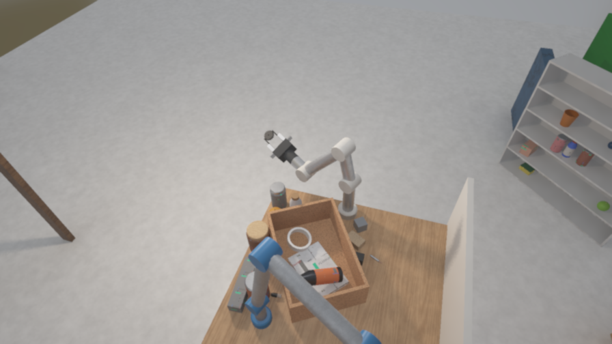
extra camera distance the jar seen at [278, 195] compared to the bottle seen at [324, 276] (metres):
0.23
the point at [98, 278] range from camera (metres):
2.37
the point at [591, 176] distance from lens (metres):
2.35
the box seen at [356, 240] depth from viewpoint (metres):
1.38
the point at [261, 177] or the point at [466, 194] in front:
point at [466, 194]
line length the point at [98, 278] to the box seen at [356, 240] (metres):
1.88
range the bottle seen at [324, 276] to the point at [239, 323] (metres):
0.32
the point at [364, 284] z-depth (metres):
1.16
